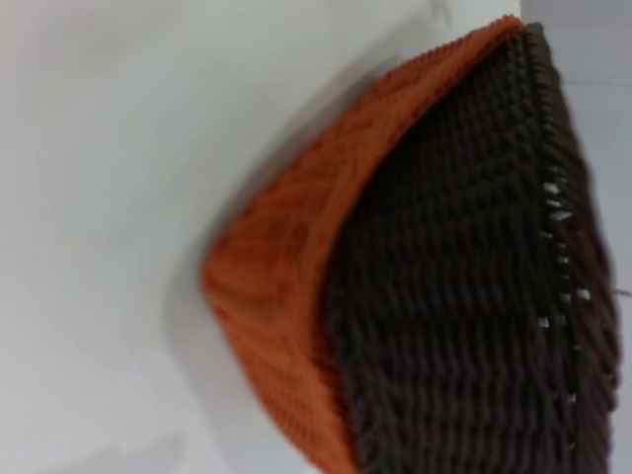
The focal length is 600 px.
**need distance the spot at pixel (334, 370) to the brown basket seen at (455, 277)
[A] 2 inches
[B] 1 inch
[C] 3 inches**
C

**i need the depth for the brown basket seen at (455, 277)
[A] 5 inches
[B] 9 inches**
B

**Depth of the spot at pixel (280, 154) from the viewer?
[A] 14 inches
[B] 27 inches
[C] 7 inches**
A

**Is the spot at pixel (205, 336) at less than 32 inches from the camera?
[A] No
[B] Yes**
B

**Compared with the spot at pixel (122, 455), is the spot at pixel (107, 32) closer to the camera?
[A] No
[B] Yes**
B

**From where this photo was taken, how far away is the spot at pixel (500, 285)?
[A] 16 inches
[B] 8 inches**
B

